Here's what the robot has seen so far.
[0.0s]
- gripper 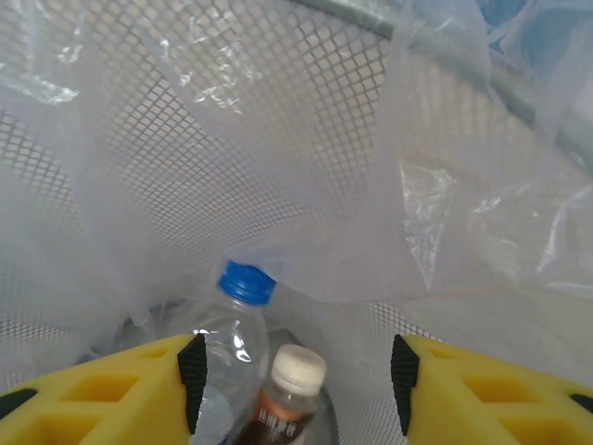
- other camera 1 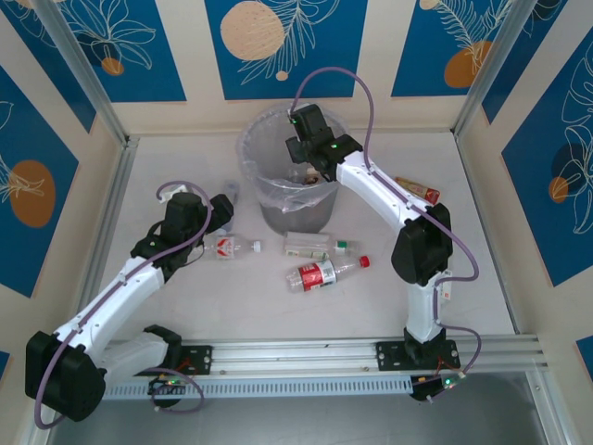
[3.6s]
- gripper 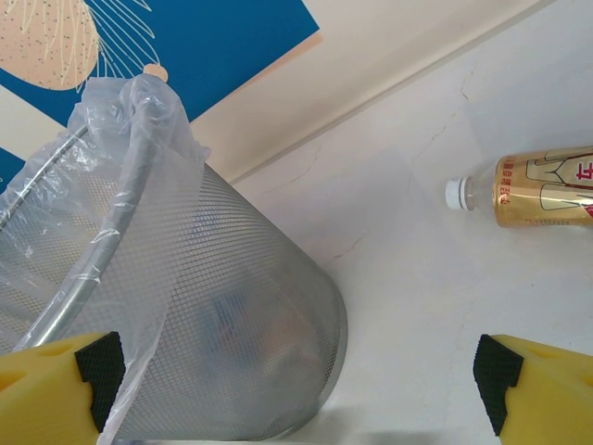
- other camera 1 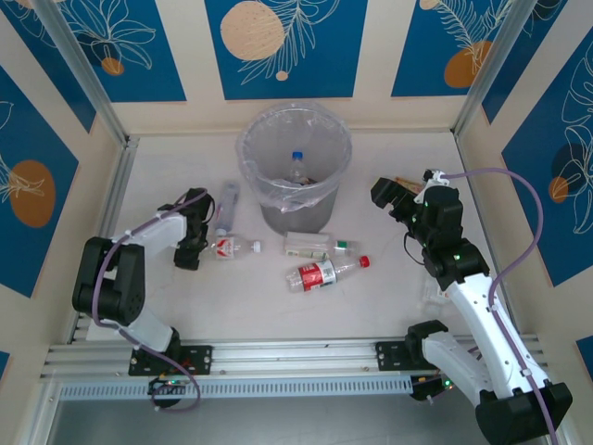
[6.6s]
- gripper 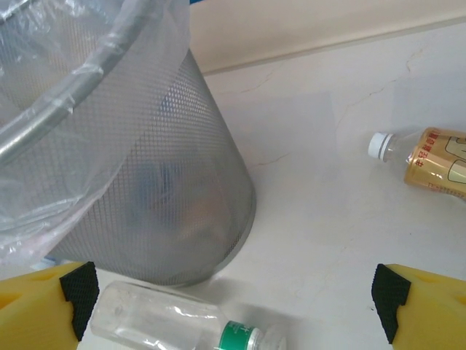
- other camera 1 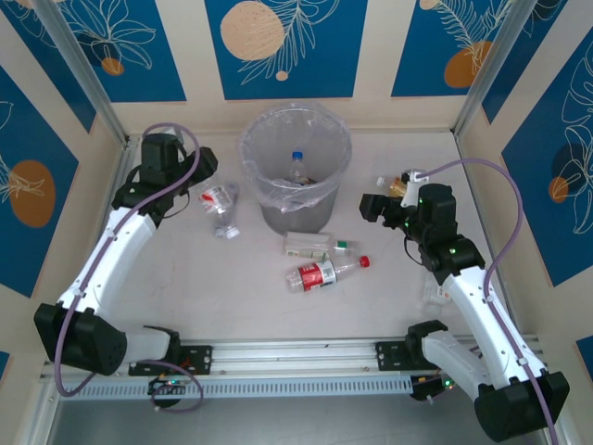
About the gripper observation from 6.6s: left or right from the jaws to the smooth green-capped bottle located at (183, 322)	left
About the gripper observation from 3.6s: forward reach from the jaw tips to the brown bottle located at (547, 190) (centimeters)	19.1
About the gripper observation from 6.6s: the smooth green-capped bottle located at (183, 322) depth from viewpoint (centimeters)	28.3
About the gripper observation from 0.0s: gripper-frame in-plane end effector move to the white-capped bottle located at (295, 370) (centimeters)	left by 0.2; down by 10.2
